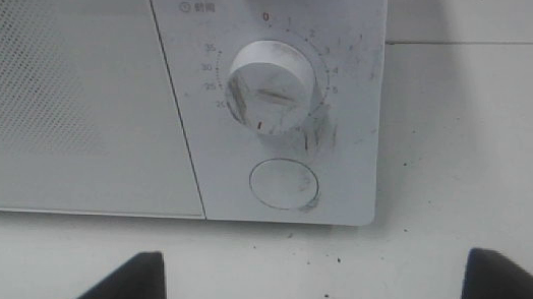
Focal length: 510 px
If the camera pans steadily, which direction, left or right, keeps the white boxy microwave seen at (181, 73) in view the longest? Return JSON.
Answer: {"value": "left"}
If a horizontal line sweeps up the photo from its bottom edge, which would it touch first, the knob seen at (271, 80) or the round button seen at (285, 184)? Return JSON.
Answer: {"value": "the round button"}
